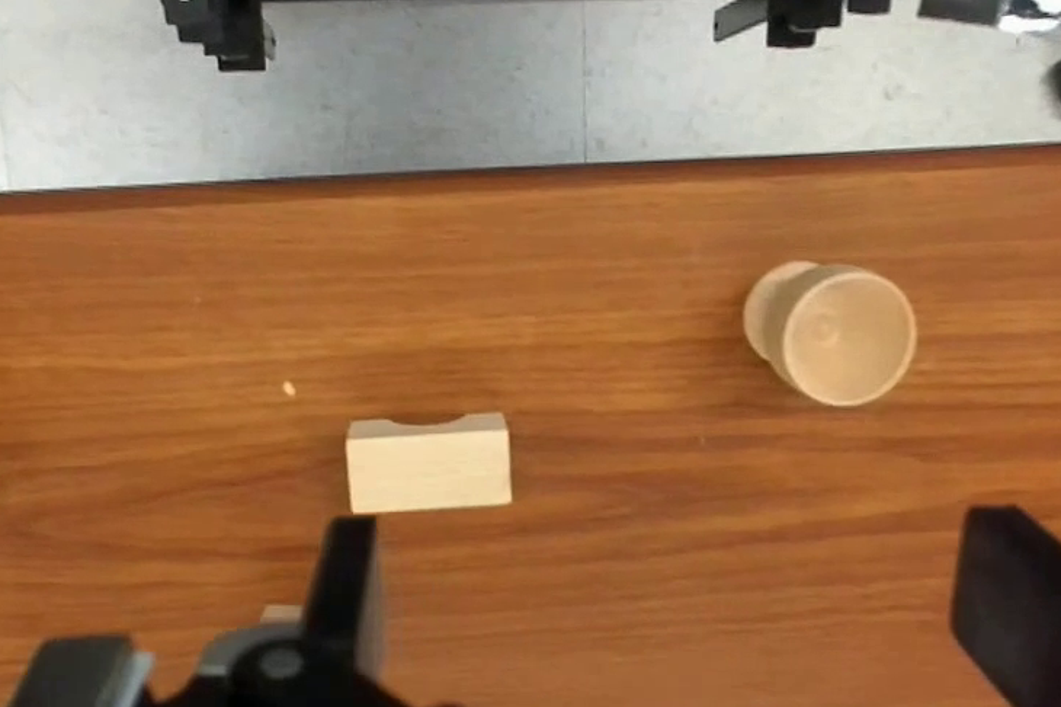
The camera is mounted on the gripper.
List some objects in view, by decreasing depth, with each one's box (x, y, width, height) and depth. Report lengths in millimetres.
1. wooden block: [346, 413, 166, 101], 389 mm
2. wooden cup: [743, 262, 174, 145], 356 mm

